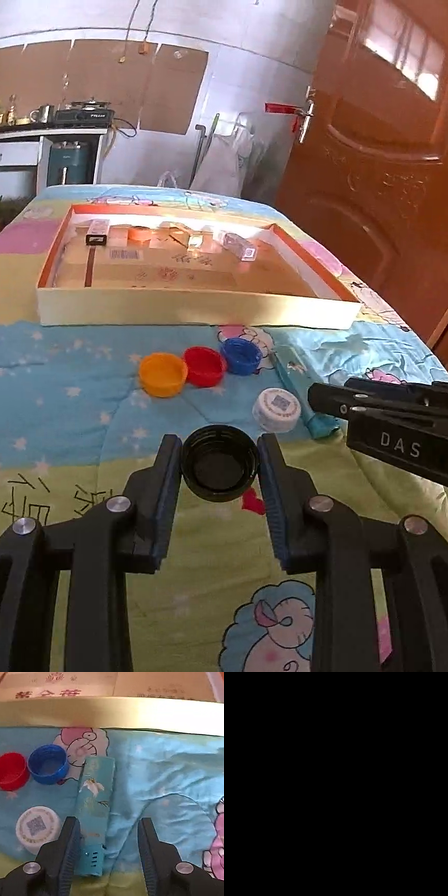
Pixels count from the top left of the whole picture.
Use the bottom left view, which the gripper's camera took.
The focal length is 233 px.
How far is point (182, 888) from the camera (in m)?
0.07
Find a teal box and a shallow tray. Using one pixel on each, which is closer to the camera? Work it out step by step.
Teal box: at (94, 806), depth ~ 14.1 cm
Shallow tray: at (92, 720), depth ~ 19.0 cm
Compare the depths: 14.1 < 19.0
Answer: teal box
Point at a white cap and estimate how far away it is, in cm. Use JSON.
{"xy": [38, 828], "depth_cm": 13.1}
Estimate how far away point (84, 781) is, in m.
0.15
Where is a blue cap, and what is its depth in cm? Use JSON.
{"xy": [48, 764], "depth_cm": 17.0}
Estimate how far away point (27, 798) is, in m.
0.16
